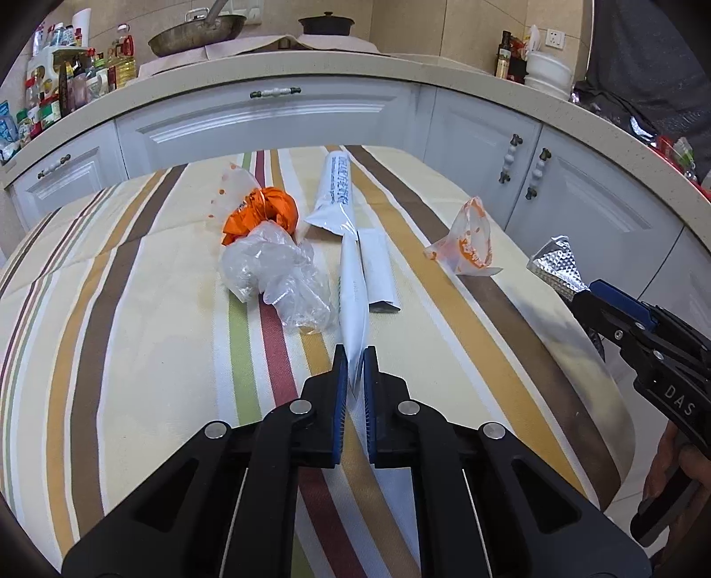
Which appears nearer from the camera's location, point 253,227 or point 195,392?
point 195,392

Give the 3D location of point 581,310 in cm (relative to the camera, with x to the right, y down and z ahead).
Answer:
(13.1, 1.3, 11.9)

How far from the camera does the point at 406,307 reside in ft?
0.559

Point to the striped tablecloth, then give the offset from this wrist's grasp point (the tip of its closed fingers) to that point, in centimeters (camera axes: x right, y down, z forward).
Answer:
(133, 333), offset (-14.6, -0.4, 0.4)

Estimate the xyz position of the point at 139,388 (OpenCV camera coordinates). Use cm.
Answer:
(-12.2, 5.7, 11.1)

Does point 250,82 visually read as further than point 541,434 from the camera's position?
Yes

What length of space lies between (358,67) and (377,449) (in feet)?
2.413

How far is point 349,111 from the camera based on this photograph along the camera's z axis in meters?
0.614

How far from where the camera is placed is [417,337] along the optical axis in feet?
0.508

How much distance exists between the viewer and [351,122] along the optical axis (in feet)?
2.099

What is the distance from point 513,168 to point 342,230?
49.6 centimetres

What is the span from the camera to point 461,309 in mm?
172

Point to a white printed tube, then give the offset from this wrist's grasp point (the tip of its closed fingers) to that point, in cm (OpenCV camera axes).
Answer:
(336, 191), offset (-1.7, -11.7, 9.7)

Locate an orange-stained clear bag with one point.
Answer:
[471,241]

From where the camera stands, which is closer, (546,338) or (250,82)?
(546,338)

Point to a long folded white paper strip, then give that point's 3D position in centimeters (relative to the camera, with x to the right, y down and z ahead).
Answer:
[353,293], at (-0.2, 0.3, 15.2)

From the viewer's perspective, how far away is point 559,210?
1.380 feet

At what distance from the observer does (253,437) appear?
0.070 m

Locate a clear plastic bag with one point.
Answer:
[275,277]

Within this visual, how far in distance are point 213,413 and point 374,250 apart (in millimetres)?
147

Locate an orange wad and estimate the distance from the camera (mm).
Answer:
[263, 213], 176 mm

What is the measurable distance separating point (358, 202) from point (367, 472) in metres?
0.229

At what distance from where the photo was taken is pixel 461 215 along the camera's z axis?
16.8cm
